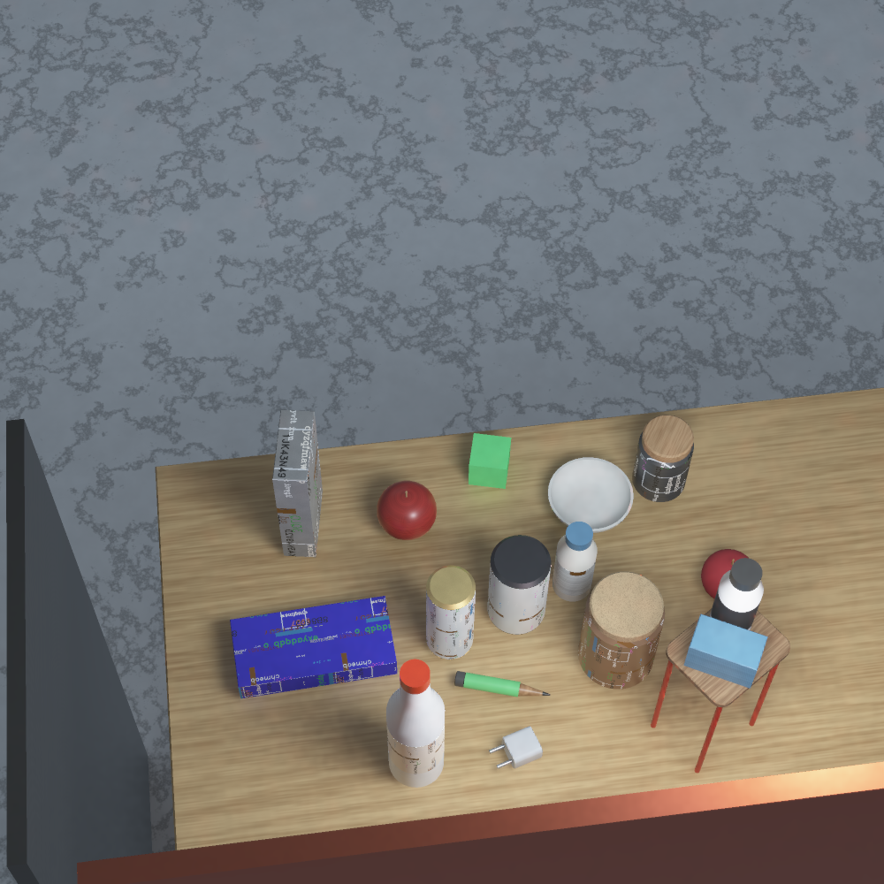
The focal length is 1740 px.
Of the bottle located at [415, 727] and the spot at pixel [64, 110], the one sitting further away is the spot at pixel [64, 110].
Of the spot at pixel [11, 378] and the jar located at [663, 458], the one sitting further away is the spot at pixel [11, 378].
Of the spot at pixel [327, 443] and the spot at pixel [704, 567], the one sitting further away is the spot at pixel [327, 443].
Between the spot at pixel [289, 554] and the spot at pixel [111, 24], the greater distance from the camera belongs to the spot at pixel [111, 24].
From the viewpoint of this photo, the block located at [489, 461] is 2.04 metres away.
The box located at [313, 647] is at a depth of 1.93 metres.
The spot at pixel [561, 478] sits 2.06 metres from the camera.
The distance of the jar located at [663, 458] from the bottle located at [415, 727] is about 0.45 metres.
